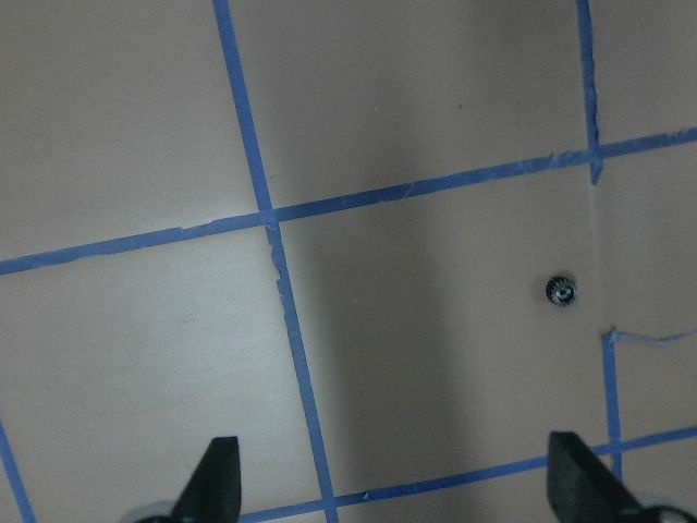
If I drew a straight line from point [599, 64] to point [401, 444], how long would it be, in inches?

Around 11.4 in

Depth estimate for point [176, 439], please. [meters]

Around 0.361 m

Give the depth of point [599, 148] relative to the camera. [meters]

Around 0.330 m

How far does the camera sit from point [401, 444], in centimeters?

Around 36.7 cm

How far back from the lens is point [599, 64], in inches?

Around 12.6 in

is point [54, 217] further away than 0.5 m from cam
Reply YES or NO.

NO

